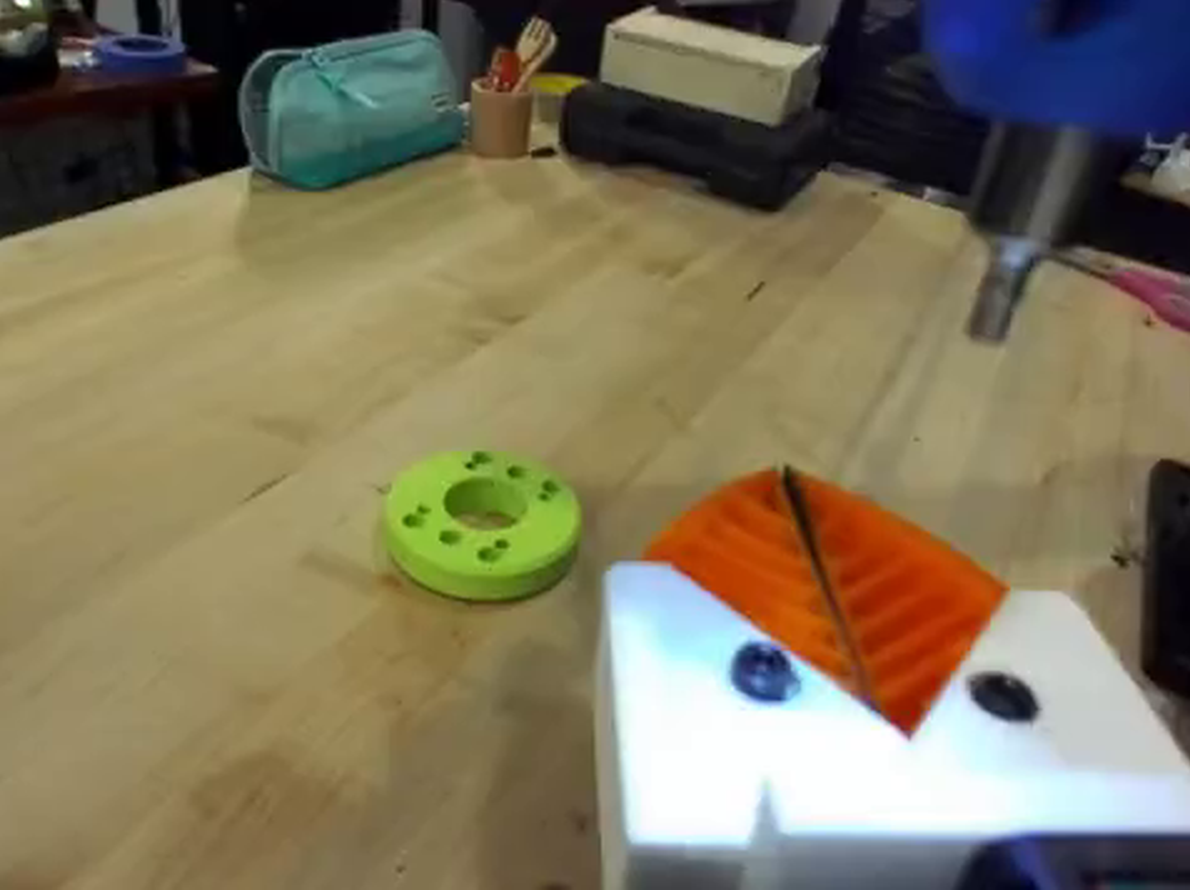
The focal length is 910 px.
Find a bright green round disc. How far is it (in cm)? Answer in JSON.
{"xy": [480, 507], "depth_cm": 42.6}
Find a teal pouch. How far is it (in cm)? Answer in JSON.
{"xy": [348, 103], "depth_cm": 72.8}
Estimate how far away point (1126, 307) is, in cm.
74.1
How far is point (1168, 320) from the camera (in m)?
0.73
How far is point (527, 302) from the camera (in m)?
0.62
